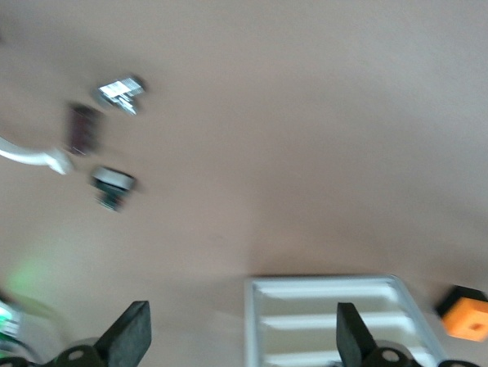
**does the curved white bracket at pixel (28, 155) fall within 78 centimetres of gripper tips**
yep

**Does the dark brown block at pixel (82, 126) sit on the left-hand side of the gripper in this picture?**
yep

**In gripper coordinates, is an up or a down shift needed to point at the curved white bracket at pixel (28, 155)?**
up

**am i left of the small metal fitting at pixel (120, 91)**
nope

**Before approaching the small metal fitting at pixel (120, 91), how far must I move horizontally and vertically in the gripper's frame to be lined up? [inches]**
left 6.6 inches, up 7.0 inches

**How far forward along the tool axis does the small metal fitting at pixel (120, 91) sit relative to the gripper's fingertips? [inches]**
approximately 9.6 inches

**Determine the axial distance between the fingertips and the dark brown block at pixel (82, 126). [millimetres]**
approximately 255 millimetres

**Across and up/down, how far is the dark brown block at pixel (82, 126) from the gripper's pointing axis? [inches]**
left 8.8 inches, up 5.3 inches

